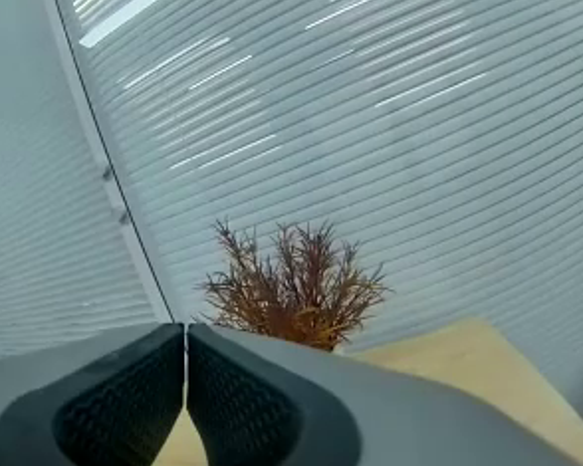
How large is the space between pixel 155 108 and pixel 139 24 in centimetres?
17.8

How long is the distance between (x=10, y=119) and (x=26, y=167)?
0.468ft

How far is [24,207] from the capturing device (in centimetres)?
55.1

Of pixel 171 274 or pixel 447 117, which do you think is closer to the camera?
pixel 447 117

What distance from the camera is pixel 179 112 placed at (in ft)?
1.575

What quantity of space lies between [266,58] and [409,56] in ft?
0.763

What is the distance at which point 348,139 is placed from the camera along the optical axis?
48.1cm

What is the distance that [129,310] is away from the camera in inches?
23.43

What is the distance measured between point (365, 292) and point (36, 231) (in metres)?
0.732

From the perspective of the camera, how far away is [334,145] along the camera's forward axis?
48.4cm

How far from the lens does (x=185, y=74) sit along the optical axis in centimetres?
46.1

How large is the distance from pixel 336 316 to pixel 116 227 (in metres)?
0.457

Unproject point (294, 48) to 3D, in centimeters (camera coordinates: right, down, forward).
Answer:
(2.0, -29.8, 44.5)

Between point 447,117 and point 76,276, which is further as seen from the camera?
point 76,276

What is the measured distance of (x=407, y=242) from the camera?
0.517 meters

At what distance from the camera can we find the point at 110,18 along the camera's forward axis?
42.8 centimetres

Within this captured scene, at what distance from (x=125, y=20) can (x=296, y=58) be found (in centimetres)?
35.3

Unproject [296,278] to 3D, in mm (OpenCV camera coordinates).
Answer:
(6, 51, 346)

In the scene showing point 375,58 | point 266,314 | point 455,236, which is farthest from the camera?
point 455,236

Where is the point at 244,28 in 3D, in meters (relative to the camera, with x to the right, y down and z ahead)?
(-0.060, -0.346, 0.437)

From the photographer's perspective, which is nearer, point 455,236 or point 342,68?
point 342,68

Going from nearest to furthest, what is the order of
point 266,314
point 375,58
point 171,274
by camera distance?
point 266,314 < point 375,58 < point 171,274

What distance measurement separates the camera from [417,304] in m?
0.540
